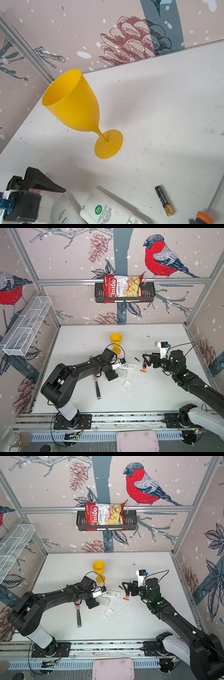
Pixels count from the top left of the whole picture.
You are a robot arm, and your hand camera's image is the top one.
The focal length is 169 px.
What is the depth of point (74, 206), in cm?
32.9
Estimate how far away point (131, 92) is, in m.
0.455
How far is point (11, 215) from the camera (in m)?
0.204
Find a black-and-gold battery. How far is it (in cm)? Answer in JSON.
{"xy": [165, 201], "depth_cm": 25.2}
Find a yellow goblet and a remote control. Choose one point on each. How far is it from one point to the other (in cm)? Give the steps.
Yellow goblet: at (75, 103), depth: about 26.6 cm
Remote control: at (115, 220), depth: about 26.4 cm
Offset in the image plane: about 18.3 cm
Depth offset = 26.6 - 26.4 = 0.2 cm
Straight-line distance = sqrt(offset in the image plane^2 + depth offset^2) = sqrt(18.3^2 + 0.2^2) = 18.3 cm
